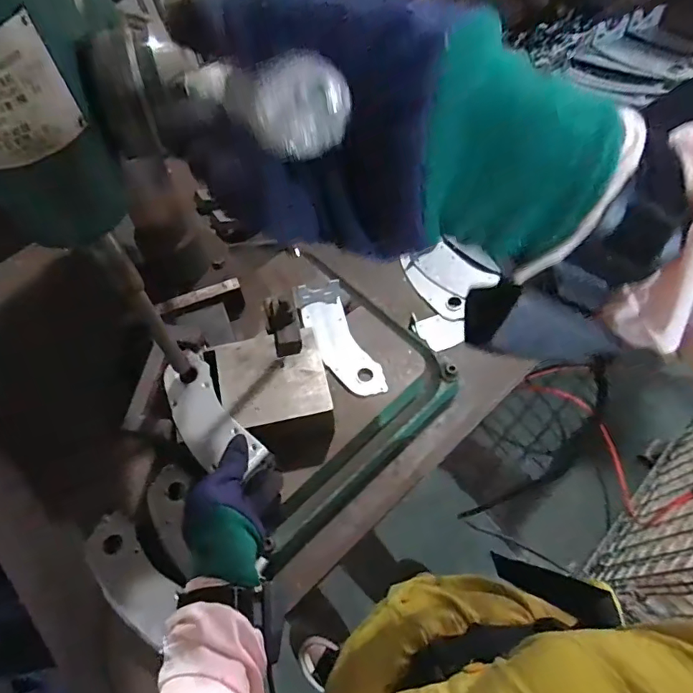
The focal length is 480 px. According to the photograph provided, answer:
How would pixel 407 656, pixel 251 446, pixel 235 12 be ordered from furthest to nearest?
pixel 251 446 > pixel 407 656 > pixel 235 12

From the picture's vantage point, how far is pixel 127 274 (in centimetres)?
40.6

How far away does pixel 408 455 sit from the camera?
673 millimetres

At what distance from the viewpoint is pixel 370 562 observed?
1275 mm

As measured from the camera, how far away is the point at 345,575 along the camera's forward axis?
1.249 m

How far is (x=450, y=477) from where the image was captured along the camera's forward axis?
4.428 feet

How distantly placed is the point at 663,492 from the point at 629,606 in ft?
0.978

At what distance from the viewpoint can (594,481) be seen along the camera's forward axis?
1.343 meters

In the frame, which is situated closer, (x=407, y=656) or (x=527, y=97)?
(x=527, y=97)

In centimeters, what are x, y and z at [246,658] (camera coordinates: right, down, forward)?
(-8.3, 25.8, 37.4)

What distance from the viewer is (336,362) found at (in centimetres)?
65.9

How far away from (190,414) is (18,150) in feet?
1.106

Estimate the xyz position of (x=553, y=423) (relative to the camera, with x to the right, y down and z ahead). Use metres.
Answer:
(0.586, 0.232, 1.419)

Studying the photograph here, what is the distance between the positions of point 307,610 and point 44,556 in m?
0.776

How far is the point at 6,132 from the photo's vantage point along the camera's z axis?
0.247m

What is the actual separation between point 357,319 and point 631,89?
62.0cm

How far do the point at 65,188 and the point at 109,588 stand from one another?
1.457ft

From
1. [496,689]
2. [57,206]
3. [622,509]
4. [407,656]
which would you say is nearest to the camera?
[496,689]

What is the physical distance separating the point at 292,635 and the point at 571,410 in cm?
98.1

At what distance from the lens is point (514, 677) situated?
23.2 centimetres

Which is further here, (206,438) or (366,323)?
(366,323)

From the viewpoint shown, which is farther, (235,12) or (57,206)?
(57,206)

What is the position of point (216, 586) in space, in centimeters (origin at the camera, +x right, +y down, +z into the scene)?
(-11.6, 21.1, 40.0)
